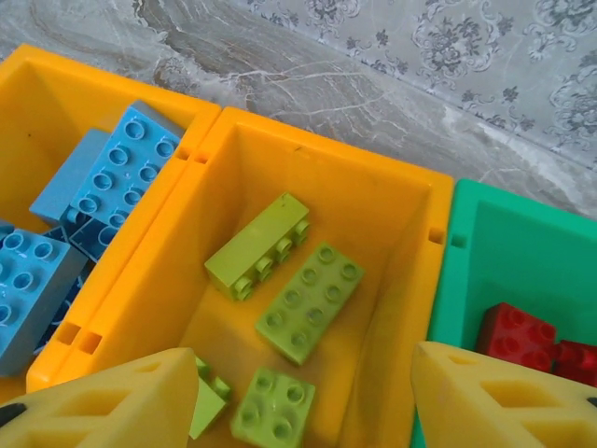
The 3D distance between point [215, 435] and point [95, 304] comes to 0.096 m.
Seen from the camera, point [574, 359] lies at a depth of 0.176 m.
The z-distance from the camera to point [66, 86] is 0.200 m.
